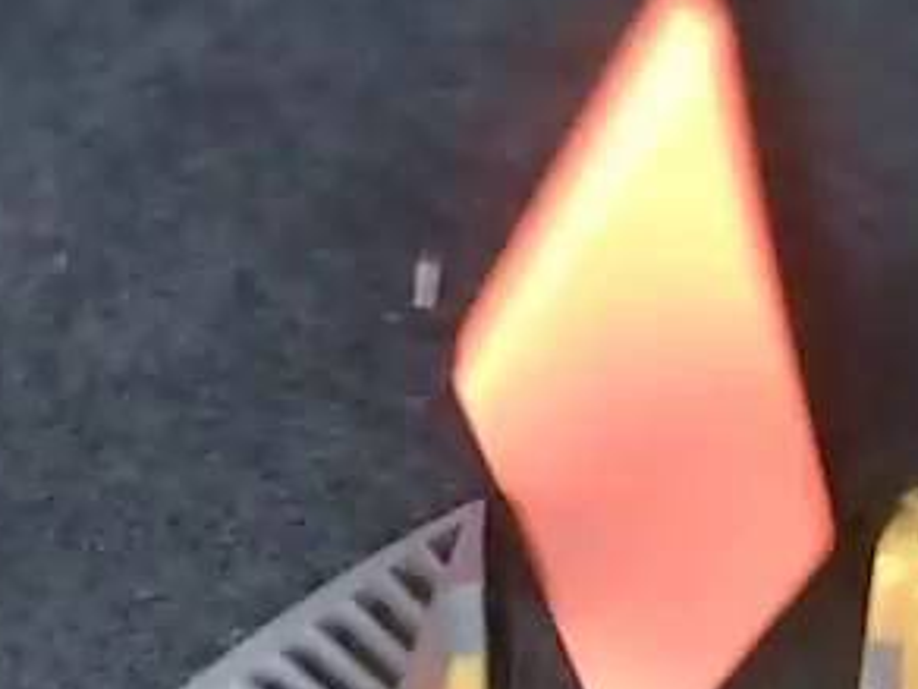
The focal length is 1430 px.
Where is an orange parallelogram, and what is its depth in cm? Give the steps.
Location: (639, 385)
Endpoints: (466, 419), (796, 352)
Span in pixels = sqrt((796 - 466)**2 + (419 - 352)**2) = 337 px
Actual span ~ 2.6 cm
Depth = focal length * actual span / span in pixels = 1430 * 2.6 / 337 = 11.0 cm
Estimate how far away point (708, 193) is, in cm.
10.0
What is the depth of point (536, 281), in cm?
10.5
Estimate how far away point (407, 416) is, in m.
0.119
